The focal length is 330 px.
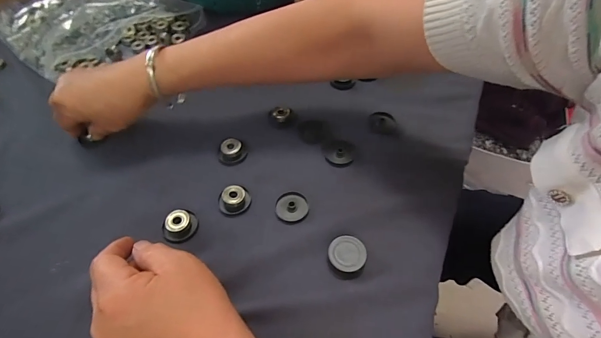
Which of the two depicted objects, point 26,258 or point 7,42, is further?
point 7,42

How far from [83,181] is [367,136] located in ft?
1.013

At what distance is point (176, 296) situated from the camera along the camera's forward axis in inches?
8.19

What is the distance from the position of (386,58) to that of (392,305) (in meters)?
0.208

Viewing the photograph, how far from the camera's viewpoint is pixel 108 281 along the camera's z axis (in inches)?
8.28

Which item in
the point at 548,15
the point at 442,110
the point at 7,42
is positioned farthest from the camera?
the point at 7,42

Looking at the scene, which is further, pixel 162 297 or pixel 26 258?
pixel 26 258

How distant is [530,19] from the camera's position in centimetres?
18.0

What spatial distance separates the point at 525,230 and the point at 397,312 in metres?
0.116

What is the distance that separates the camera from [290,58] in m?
0.299

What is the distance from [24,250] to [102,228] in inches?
2.73

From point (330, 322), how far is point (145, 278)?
0.139 metres

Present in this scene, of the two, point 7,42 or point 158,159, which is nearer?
point 158,159

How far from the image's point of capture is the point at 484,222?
440mm

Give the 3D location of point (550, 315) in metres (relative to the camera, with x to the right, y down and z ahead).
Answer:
(0.164, 0.096, 0.214)

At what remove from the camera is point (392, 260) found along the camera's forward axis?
10.99 inches

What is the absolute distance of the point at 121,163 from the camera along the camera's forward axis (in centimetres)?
34.9

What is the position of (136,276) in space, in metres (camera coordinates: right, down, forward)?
(-0.108, 0.071, 0.215)

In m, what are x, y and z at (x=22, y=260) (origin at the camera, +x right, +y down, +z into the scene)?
(-0.252, 0.083, 0.295)

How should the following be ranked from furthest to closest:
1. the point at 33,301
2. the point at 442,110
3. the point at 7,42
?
the point at 7,42 → the point at 442,110 → the point at 33,301

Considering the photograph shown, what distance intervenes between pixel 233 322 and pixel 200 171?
0.176 metres

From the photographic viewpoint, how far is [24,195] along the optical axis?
1.107 ft

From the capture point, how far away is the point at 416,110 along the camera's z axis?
0.399 meters
